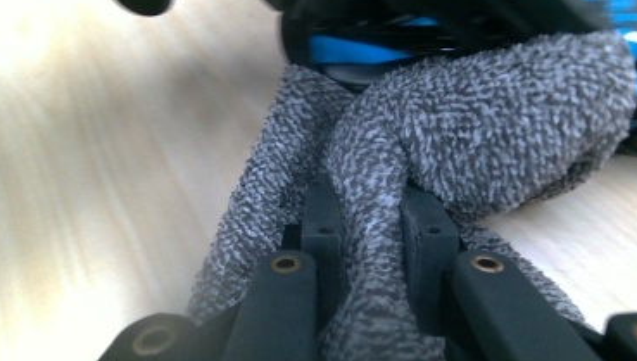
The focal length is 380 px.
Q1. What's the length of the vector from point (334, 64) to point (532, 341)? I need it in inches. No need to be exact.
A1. Approximately 3 inches.

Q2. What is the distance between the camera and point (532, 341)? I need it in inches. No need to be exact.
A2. I'd say 2 inches.

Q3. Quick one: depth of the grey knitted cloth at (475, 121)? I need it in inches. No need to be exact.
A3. Close to 3 inches.

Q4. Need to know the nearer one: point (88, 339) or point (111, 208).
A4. I'd say point (88, 339).

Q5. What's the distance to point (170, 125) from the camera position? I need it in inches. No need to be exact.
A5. 6 inches or so.

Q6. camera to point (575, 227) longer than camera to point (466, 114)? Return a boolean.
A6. true

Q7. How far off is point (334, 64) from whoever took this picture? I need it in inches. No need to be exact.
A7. It's about 4 inches away.

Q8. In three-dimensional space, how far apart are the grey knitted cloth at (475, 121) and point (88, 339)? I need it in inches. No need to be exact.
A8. Somewhere around 6 inches.

